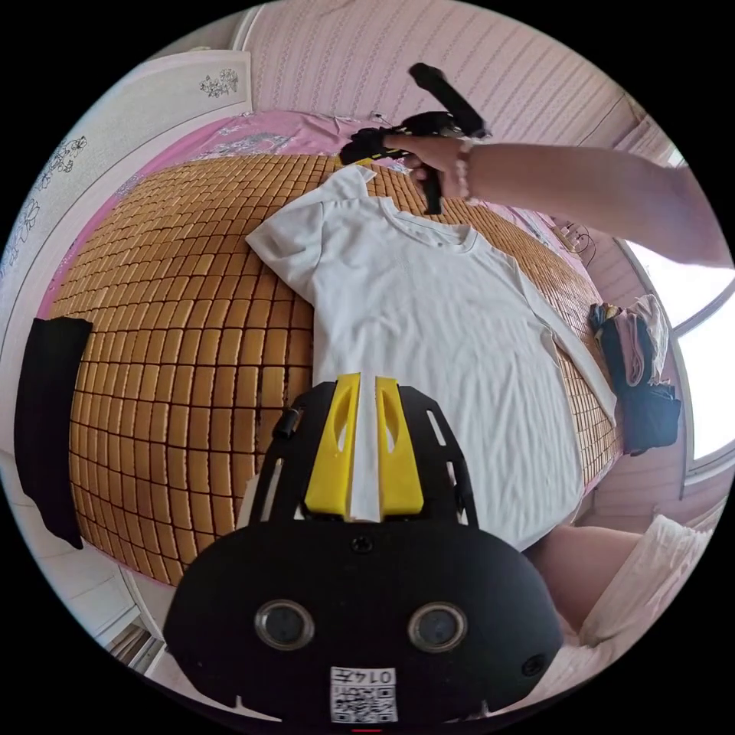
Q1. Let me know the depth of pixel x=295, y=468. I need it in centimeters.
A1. 7.0 centimeters.

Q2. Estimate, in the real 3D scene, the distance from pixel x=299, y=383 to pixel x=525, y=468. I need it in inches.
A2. 14.9 inches.

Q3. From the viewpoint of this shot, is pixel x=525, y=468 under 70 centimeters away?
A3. Yes.

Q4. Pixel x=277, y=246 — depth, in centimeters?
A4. 28.0 centimeters.

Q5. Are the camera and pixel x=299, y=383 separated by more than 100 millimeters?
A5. Yes.

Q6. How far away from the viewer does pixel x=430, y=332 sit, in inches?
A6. 12.4 inches.

